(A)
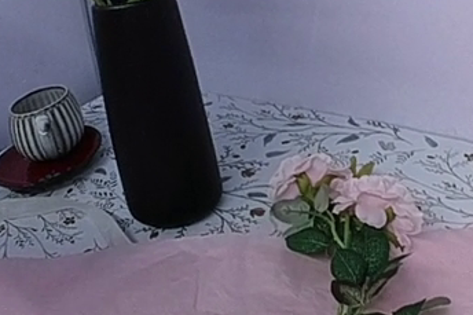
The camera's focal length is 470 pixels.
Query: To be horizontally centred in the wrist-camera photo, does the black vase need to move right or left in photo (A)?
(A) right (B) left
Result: A
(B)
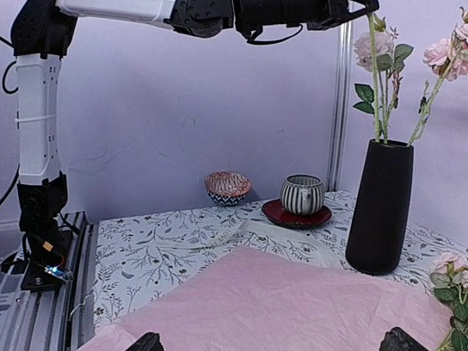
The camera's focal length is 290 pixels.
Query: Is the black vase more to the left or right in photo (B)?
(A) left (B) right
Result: B
